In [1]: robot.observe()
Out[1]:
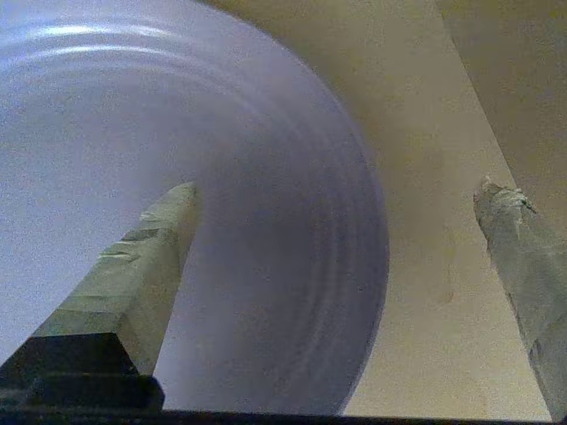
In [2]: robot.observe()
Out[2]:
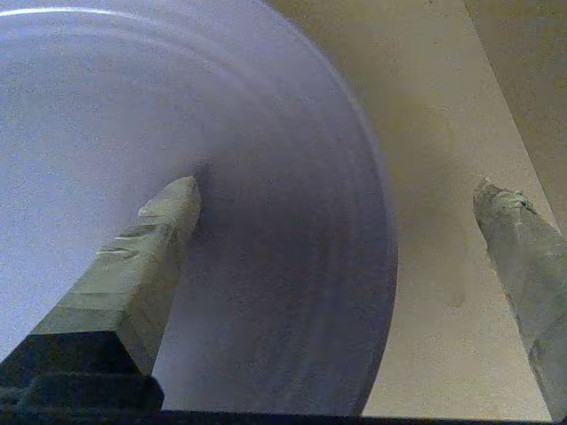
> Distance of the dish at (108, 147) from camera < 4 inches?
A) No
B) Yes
A
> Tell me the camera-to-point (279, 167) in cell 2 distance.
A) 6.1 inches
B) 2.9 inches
A
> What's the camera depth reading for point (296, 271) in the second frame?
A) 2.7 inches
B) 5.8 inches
B
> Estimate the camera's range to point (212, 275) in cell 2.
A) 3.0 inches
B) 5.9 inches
B
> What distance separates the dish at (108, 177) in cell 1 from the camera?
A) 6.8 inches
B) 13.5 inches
A
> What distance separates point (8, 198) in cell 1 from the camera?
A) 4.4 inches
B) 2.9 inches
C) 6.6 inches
C
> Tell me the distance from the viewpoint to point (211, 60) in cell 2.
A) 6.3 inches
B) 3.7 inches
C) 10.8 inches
A
